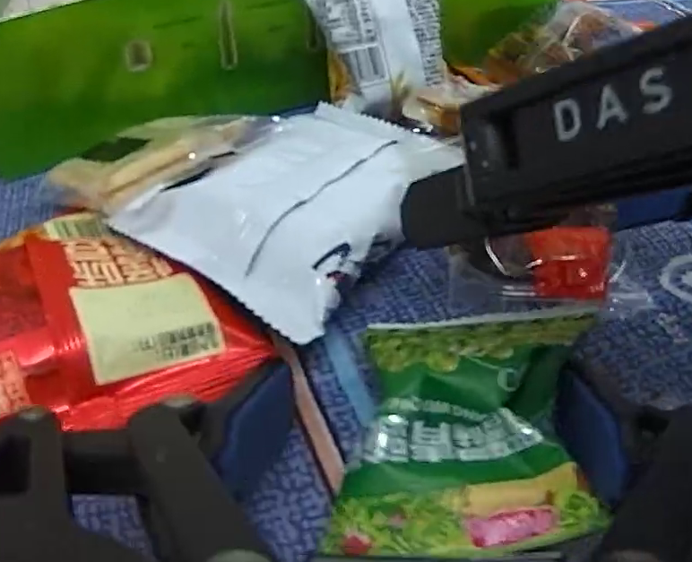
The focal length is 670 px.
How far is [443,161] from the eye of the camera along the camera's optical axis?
0.207m

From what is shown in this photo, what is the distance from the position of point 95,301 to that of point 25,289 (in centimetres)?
2.2

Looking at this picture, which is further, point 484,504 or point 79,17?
point 79,17

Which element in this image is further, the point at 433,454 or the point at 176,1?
the point at 176,1

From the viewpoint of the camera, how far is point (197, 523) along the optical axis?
7.2 centimetres

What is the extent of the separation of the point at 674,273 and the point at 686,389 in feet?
0.156

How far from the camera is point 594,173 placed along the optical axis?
0.091 metres

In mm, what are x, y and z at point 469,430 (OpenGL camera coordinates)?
(25, -31, -135)

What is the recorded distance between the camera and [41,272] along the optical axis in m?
0.165

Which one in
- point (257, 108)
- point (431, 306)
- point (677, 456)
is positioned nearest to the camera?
point (677, 456)

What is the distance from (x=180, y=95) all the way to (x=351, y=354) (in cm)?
14.6

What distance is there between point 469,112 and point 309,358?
0.090m

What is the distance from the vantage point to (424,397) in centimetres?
14.0

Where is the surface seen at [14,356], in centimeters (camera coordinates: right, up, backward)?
(-8.0, -1.9, -14.6)

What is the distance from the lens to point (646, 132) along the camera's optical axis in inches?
3.21

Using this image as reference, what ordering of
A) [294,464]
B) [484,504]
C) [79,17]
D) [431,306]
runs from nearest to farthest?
[484,504] < [294,464] < [431,306] < [79,17]

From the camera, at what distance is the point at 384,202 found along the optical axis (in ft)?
0.617

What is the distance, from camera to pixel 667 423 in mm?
92

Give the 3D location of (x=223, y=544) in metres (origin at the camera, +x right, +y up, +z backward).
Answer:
(-0.014, -0.029, -0.068)

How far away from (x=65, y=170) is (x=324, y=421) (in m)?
0.129

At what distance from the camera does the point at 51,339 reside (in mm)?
149

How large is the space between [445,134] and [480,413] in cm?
12.4

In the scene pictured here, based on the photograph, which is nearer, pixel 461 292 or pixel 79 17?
pixel 461 292
